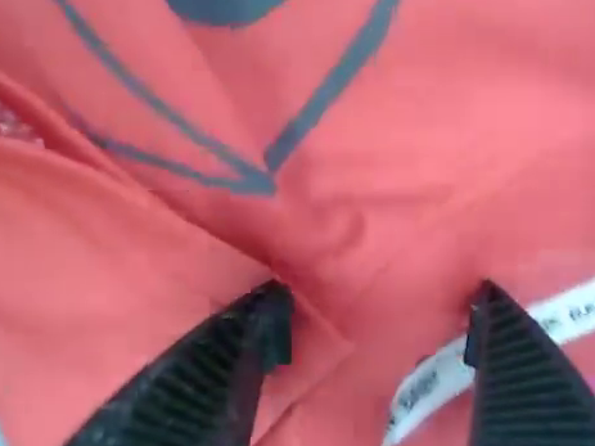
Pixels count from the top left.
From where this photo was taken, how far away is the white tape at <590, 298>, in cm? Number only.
12.4
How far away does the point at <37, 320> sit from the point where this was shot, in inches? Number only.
5.3
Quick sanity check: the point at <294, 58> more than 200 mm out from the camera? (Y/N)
N
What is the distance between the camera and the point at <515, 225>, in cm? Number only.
12.0
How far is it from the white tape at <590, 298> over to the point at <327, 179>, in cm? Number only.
6.3
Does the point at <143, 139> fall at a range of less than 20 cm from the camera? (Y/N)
Y
